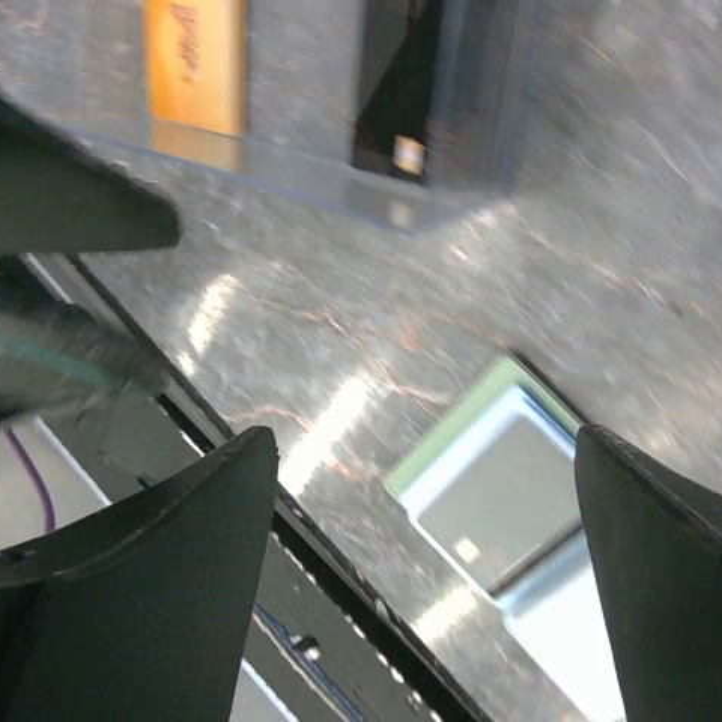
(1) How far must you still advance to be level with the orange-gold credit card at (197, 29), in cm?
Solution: 22.1 cm.
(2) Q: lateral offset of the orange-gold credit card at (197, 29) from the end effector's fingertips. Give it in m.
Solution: Left 0.105 m.
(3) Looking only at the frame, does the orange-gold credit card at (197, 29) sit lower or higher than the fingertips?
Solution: Higher.
